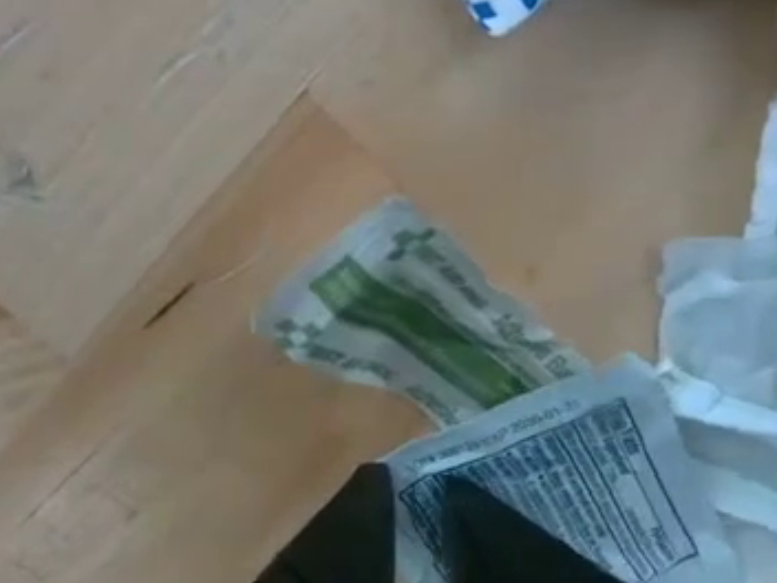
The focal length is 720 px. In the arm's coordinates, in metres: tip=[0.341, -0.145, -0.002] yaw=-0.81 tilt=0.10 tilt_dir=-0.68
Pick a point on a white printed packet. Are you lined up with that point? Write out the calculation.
White printed packet: pixel (572, 453)
Going straight down, the gripper lands at: (417, 509)
Offset right in the image ~ 0.016 m
Offset up in the image ~ 0.017 m
Image right, in the arm's axes = (cos(yaw), sin(yaw)) = (cos(-0.81), sin(-0.81)) = (0.689, -0.724)
Image up, in the arm's axes = (-sin(yaw), cos(yaw)) = (0.724, 0.689)
Move = offset right * image right + offset up * image up = 0.016 * (0.689, -0.724) + 0.017 * (0.724, 0.689) = (0.023, 0.000) m
Target = tip + move = (0.341, -0.145) + (0.023, 0.000) = (0.364, -0.145) m
Length of the move = sqrt(0.023**2 + 0.000**2) = 0.023 m
Lined up (within 0.02 m)? 0.023 >= 0.02, so no
